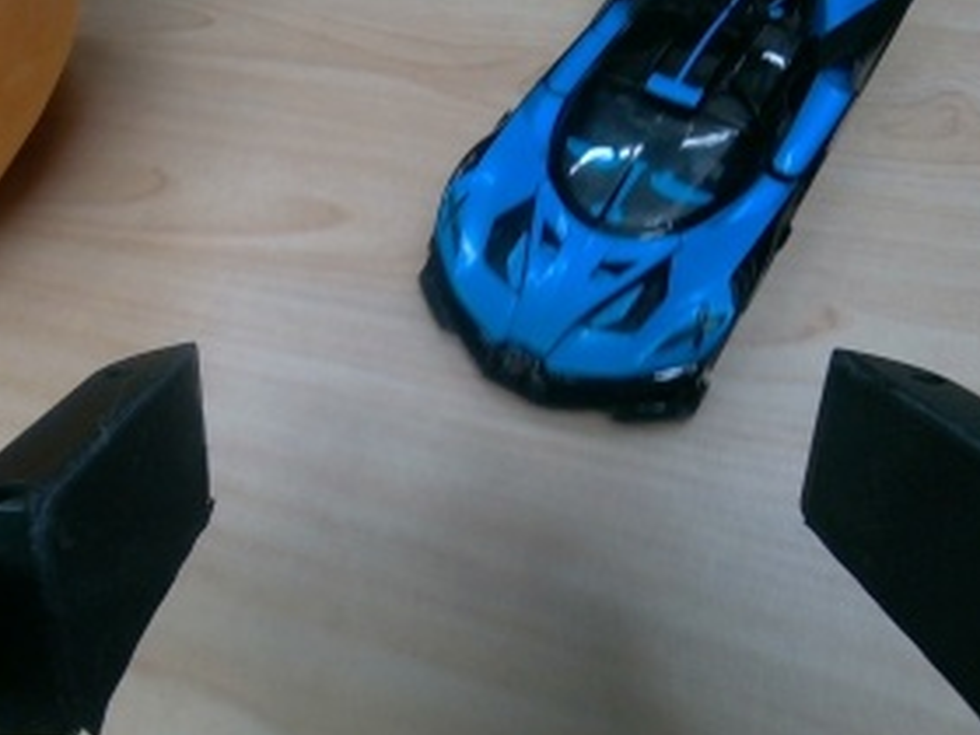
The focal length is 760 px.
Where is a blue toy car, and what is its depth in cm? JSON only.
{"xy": [614, 222], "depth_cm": 15.5}
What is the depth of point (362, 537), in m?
0.150
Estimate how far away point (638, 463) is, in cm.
15.4
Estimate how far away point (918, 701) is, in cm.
12.9
